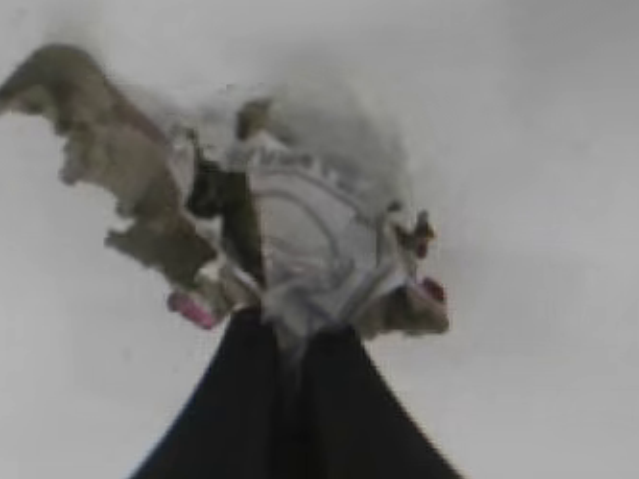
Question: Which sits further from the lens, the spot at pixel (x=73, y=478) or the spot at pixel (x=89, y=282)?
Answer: spot at pixel (x=73, y=478)

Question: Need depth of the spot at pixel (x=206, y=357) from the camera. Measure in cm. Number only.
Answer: 15.1

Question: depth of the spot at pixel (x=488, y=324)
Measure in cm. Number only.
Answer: 14.6

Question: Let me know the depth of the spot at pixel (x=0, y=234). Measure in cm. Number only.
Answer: 13.8

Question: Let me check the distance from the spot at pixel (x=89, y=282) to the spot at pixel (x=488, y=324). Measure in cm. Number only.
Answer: 6.1

